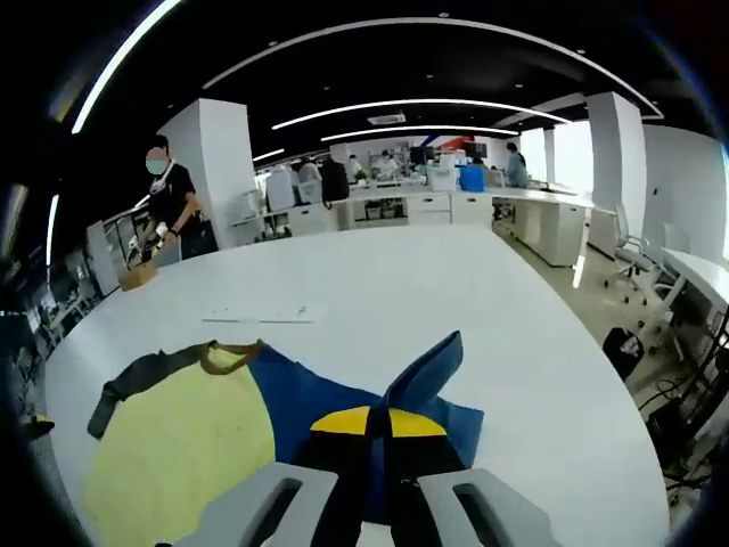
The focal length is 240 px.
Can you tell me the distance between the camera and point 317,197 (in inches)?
86.68

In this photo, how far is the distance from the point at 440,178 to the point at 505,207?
5.849 feet

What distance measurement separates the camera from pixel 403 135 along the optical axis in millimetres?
4981

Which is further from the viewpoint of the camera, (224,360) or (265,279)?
(265,279)

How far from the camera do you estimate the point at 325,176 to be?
2.08 m

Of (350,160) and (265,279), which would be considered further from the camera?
(350,160)

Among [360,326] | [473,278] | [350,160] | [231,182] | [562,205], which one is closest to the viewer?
[360,326]

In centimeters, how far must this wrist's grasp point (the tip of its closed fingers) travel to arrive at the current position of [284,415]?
15.3

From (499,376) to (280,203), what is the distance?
8.396ft

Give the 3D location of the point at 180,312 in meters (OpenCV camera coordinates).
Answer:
(-0.503, 0.044, 0.480)

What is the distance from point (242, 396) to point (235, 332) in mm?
182

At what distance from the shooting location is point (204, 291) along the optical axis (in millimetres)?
580

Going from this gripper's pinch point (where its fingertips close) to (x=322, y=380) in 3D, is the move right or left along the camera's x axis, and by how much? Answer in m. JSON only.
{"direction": "left", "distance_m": 0.071}

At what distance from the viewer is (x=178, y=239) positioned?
1139 millimetres

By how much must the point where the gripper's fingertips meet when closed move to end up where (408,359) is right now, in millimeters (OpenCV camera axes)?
(30, 21, 155)

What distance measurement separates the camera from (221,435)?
0.591 feet

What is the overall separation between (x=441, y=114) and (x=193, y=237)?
587.7 cm

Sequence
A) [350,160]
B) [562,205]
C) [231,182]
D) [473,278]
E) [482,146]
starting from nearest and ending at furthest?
[473,278], [562,205], [231,182], [482,146], [350,160]

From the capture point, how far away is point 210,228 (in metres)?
2.24

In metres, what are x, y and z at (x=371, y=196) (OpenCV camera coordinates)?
(-0.022, -0.975, 2.236)

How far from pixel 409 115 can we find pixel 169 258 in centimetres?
584.9

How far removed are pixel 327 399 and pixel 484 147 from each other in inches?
206.07

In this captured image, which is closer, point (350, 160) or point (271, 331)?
point (271, 331)

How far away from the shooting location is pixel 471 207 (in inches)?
76.60

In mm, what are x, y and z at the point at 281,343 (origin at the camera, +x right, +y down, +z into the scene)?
(-140, 72, 343)

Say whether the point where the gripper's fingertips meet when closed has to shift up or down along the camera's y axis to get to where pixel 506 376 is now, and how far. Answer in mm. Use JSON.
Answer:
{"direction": "down", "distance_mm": 28}

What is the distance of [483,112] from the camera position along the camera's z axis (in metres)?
4.17
